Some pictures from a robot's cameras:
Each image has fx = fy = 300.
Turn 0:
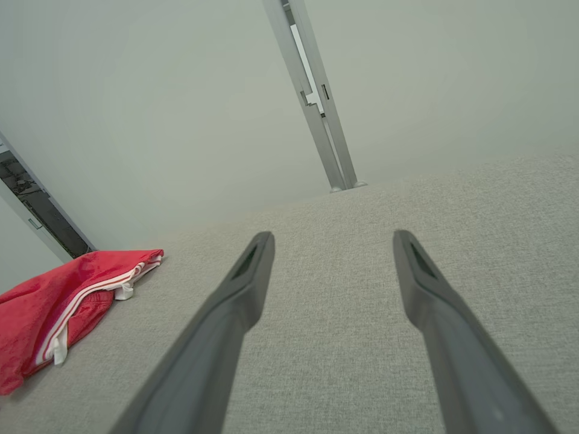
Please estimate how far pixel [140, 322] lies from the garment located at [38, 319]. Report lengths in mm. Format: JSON {"answer_mm": 130}
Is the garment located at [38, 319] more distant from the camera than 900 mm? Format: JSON {"answer": false}
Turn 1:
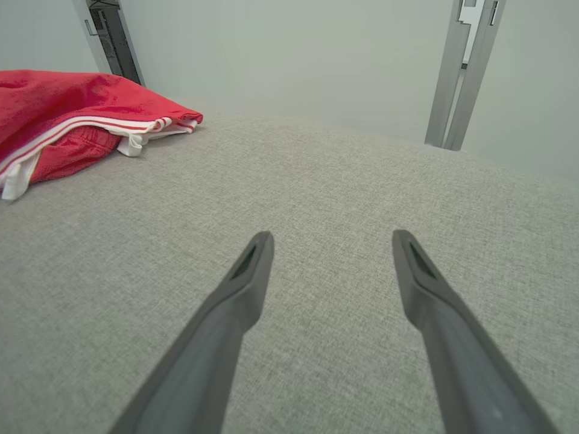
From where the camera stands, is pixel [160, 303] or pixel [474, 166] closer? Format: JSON {"answer": "pixel [160, 303]"}
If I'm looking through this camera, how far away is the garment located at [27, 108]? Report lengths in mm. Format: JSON {"answer_mm": 279}
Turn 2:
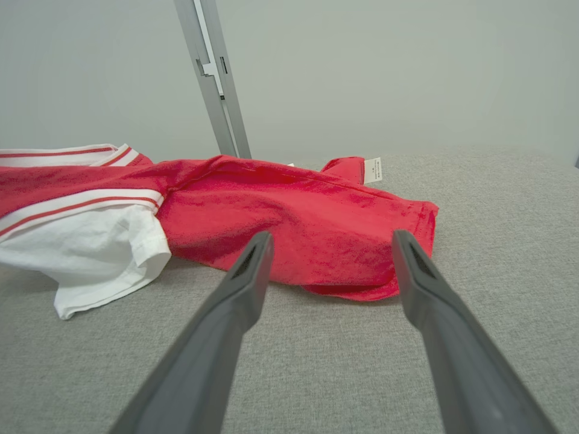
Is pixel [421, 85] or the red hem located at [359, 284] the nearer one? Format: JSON {"answer": "red hem located at [359, 284]"}
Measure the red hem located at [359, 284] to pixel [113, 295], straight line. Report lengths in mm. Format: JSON {"answer_mm": 207}
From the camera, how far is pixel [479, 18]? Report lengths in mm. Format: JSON {"answer_mm": 604}
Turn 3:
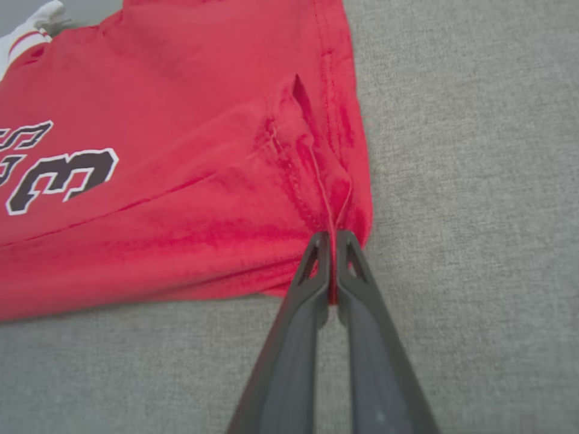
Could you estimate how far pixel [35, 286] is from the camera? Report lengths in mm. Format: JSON {"answer_mm": 156}
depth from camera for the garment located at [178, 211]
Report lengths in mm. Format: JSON {"answer_mm": 139}
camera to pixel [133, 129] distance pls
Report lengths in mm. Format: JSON {"answer_mm": 184}
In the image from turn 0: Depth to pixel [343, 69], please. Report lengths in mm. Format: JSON {"answer_mm": 669}
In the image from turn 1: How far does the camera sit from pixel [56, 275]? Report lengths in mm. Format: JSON {"answer_mm": 200}
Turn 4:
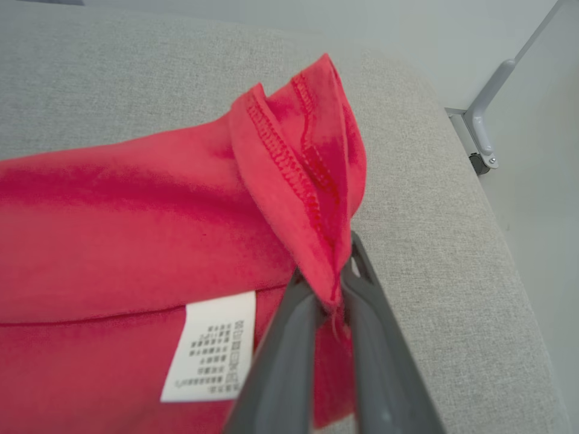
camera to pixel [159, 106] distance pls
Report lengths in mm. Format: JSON {"answer_mm": 237}
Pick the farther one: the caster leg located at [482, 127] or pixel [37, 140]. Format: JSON {"answer": "caster leg located at [482, 127]"}
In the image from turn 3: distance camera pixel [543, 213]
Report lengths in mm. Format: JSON {"answer_mm": 102}
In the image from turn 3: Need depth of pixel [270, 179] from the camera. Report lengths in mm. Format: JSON {"answer_mm": 128}
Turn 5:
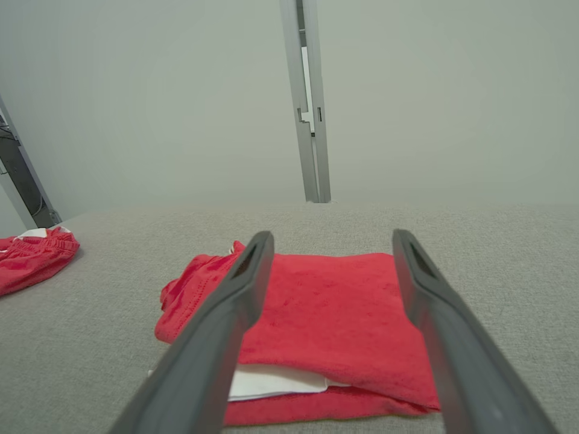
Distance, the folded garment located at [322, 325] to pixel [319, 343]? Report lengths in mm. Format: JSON {"answer_mm": 14}
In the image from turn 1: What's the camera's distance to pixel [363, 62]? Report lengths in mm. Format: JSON {"answer_mm": 618}
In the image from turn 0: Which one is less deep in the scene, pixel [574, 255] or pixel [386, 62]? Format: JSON {"answer": "pixel [574, 255]"}
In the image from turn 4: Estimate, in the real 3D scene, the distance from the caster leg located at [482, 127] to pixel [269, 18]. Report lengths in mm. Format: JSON {"answer_mm": 653}
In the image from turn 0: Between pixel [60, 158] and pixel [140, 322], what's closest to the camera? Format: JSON {"answer": "pixel [140, 322]"}
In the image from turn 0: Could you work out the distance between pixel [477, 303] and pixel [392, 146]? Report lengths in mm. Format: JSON {"answer_mm": 582}
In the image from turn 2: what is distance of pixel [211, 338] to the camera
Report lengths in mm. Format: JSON {"answer_mm": 70}
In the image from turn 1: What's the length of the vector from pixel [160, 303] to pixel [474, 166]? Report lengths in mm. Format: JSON {"answer_mm": 296}
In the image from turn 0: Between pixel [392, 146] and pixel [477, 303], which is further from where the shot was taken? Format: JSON {"answer": "pixel [392, 146]"}
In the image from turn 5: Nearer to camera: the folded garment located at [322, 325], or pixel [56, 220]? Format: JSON {"answer": "folded garment located at [322, 325]"}
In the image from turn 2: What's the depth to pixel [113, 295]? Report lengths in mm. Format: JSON {"answer_mm": 266}
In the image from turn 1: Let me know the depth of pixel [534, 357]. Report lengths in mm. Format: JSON {"answer_mm": 124}
